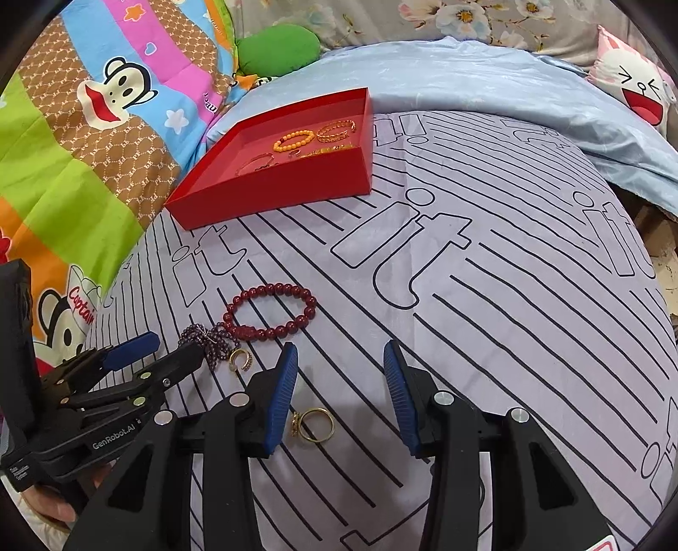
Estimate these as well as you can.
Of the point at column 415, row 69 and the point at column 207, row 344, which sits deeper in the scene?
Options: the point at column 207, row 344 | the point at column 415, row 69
the point at column 415, row 69
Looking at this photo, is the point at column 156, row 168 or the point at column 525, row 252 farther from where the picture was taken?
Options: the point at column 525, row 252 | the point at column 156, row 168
the point at column 156, row 168
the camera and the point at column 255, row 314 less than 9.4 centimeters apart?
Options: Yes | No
No
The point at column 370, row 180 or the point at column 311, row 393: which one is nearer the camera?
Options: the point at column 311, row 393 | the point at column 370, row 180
the point at column 311, row 393
